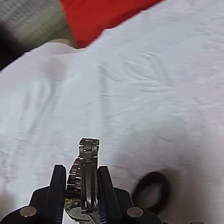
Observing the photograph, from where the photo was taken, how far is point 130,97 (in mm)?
326

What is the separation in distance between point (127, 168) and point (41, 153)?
7.69 inches

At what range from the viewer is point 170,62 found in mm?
325

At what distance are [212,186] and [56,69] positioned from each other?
0.50 meters

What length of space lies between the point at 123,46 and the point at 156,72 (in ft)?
0.51

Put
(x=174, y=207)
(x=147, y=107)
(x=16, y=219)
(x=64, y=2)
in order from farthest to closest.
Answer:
(x=64, y=2)
(x=147, y=107)
(x=174, y=207)
(x=16, y=219)

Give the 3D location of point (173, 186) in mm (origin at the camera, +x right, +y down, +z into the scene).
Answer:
(65, 74, 200)

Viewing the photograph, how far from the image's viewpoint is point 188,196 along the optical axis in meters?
0.19

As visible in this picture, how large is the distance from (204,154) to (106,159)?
0.408 feet

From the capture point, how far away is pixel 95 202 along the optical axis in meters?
0.10

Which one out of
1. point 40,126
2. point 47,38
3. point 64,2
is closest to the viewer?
point 40,126

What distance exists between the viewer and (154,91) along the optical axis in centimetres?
30.3

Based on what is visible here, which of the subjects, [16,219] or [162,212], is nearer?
[16,219]

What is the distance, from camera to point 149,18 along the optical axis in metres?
0.47

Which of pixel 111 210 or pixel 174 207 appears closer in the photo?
pixel 111 210

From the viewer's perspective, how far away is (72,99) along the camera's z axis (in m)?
0.44

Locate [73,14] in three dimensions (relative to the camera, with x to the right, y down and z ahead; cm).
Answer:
(-12.5, -34.9, 69.0)

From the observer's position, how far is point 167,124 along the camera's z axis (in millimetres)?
254

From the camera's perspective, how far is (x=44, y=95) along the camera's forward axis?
52.1 centimetres

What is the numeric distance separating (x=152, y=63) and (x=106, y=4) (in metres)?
0.39

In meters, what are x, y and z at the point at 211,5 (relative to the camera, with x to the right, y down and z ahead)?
(0.211, -0.214, 0.362)

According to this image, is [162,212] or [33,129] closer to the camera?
[162,212]

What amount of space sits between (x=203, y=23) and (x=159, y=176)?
0.29m
